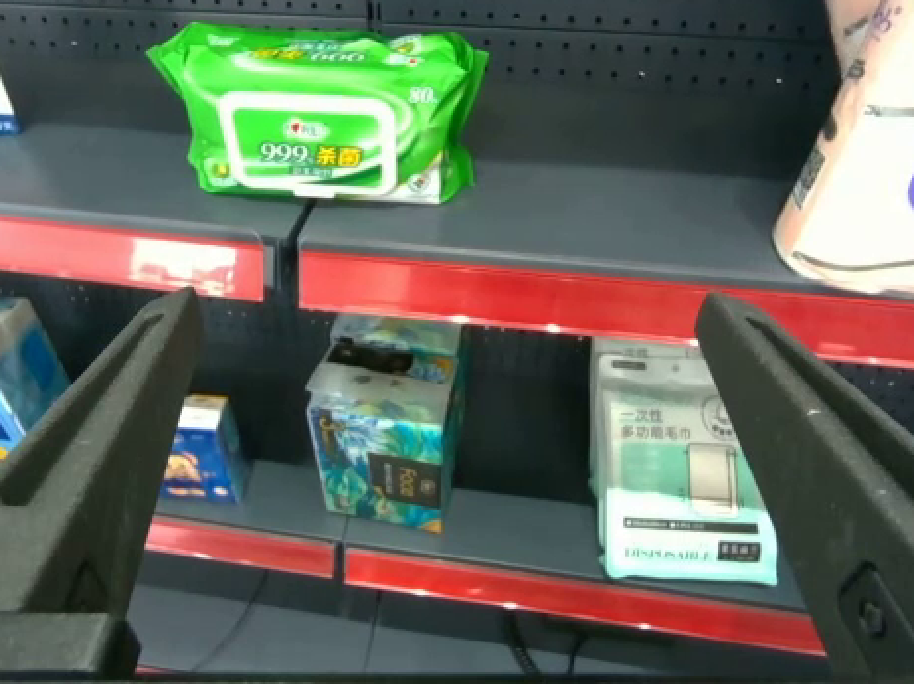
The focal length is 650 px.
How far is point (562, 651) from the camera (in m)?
0.92
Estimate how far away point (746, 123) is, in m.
0.56
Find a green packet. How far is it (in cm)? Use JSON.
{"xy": [329, 109], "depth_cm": 41.0}
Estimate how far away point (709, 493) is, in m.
0.68
